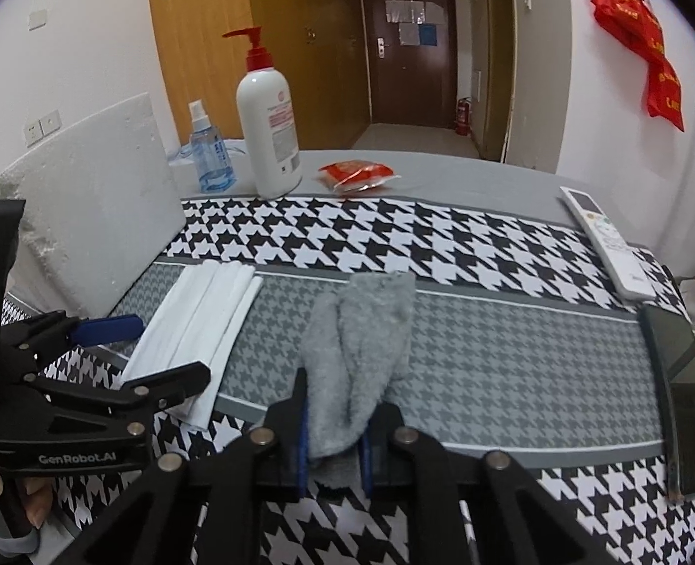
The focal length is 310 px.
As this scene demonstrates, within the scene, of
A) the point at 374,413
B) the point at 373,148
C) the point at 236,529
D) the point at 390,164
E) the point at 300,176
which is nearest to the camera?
the point at 236,529

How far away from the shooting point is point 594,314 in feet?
0.583

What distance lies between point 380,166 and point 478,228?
123 millimetres

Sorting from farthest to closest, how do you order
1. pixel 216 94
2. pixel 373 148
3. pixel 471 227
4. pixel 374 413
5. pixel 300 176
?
pixel 373 148, pixel 216 94, pixel 300 176, pixel 471 227, pixel 374 413

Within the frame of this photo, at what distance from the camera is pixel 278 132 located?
288 mm

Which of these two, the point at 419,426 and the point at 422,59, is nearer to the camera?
the point at 419,426

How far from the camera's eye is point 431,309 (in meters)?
0.195

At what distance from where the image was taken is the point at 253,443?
0.231ft

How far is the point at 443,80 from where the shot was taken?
2.851 meters

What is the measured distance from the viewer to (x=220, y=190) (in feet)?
1.211

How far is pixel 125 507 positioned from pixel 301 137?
1856 millimetres

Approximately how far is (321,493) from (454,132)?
3771mm

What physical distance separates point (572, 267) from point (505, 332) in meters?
0.118

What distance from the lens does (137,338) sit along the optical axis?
0.620 feet

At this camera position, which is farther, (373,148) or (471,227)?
(373,148)

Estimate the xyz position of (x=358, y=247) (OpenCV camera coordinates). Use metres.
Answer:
(0.009, -0.029, 0.249)

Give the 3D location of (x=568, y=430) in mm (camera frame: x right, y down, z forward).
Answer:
(124, 79, 121)

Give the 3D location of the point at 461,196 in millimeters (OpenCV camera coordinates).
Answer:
(125, -95, 310)

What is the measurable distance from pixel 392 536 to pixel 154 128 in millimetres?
362

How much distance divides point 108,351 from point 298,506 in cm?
18.5

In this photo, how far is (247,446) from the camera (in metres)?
0.069

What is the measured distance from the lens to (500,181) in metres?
0.342

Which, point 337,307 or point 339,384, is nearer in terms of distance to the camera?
point 339,384
